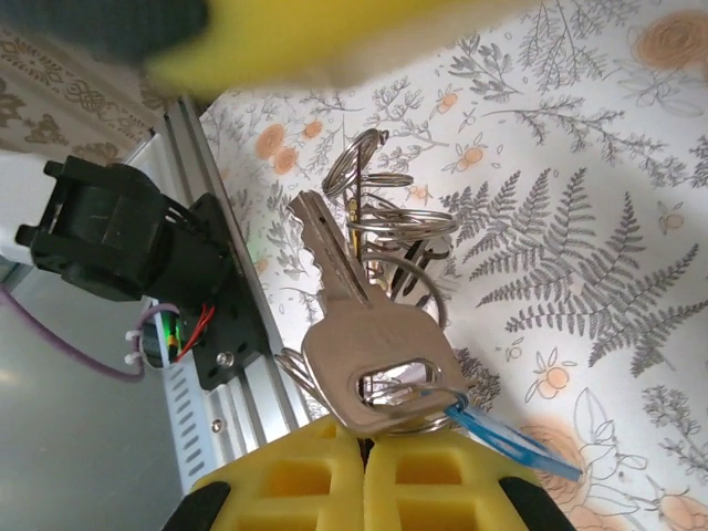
Looking through the camera, pixel column 83, row 490 is about 39.7 centimeters away.
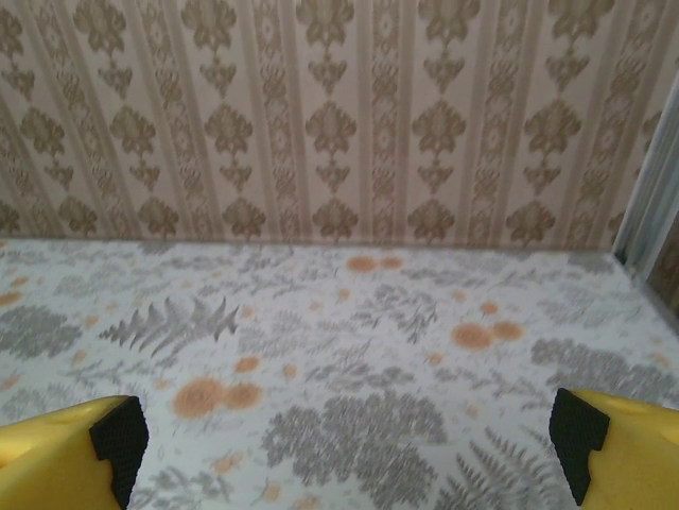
Looking through the camera, pixel column 140, row 91 is about 55.2 centimeters away.
